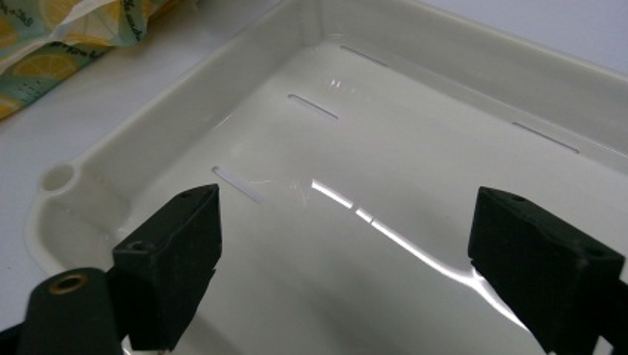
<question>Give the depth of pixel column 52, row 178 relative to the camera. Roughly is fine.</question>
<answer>13 cm</answer>
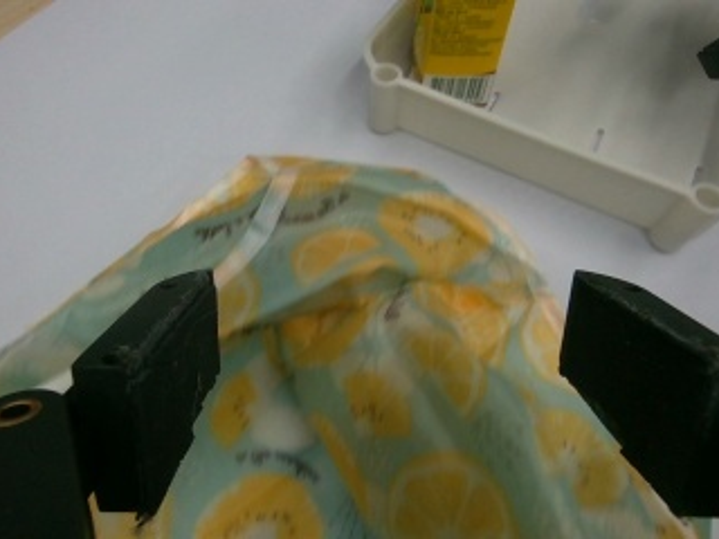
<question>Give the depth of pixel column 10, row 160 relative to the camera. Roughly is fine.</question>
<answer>27 cm</answer>
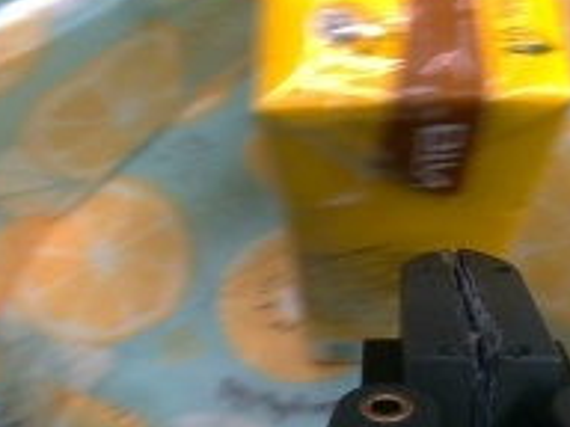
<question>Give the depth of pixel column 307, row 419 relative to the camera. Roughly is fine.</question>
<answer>16 cm</answer>
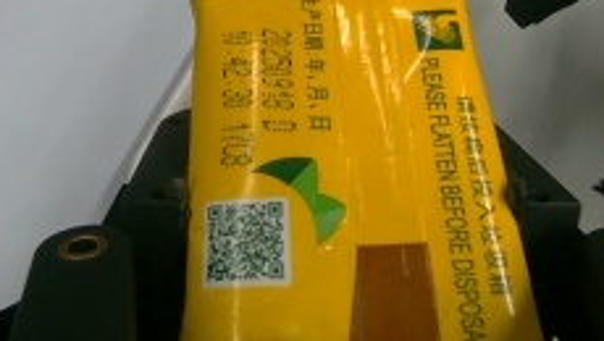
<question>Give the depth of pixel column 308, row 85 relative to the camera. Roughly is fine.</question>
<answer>9 cm</answer>
